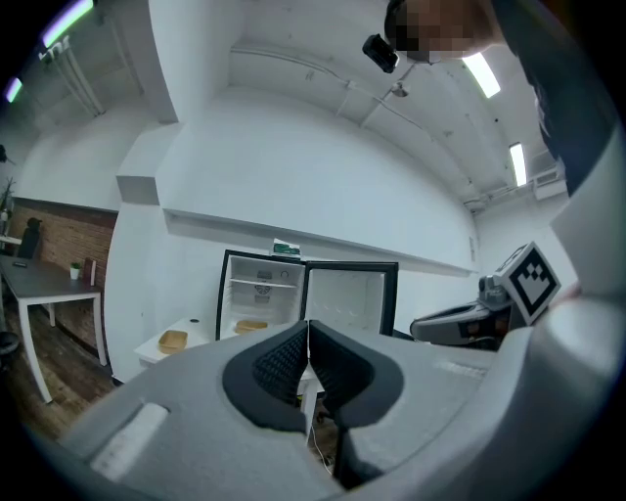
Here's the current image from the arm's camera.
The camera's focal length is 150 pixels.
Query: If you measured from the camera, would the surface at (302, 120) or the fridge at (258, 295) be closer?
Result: the fridge at (258, 295)
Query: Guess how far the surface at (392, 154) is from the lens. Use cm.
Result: 171.5 cm
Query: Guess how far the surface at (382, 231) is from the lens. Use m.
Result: 1.373 m
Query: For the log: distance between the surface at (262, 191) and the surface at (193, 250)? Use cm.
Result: 68.1 cm
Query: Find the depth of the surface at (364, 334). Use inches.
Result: 3.2 in
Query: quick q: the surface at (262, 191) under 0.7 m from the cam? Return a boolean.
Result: false
